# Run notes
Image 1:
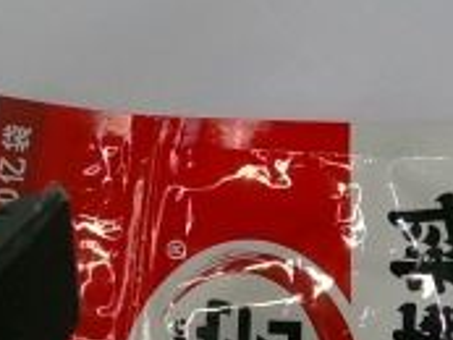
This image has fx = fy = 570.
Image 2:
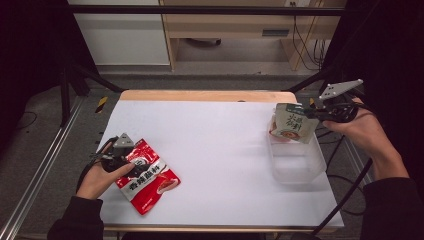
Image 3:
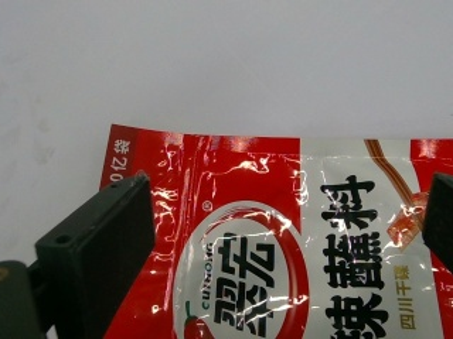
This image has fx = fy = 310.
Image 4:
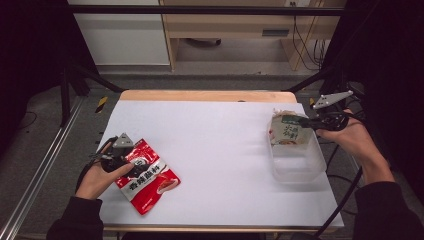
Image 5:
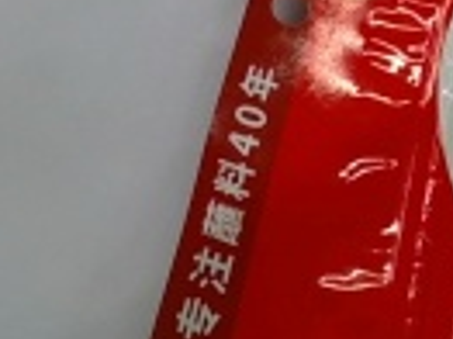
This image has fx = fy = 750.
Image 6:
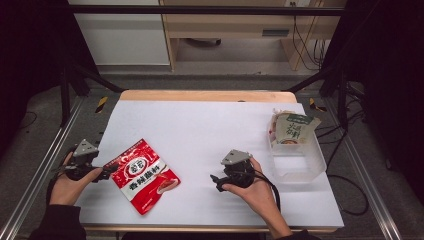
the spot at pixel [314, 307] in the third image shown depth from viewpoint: 13.6 centimetres.
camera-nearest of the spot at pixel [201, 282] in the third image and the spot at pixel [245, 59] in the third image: The spot at pixel [201, 282] in the third image.
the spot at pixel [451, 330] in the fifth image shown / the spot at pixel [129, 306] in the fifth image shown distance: 6.1 centimetres.
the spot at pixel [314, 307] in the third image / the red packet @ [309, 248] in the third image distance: 2.7 centimetres.
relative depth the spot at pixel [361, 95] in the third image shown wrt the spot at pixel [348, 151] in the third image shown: 2.5 centimetres.
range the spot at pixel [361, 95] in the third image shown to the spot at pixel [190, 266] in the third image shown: 14.2 centimetres.
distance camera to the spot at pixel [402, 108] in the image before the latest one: 15.3 centimetres.
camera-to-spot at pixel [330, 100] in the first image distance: 18.3 centimetres.
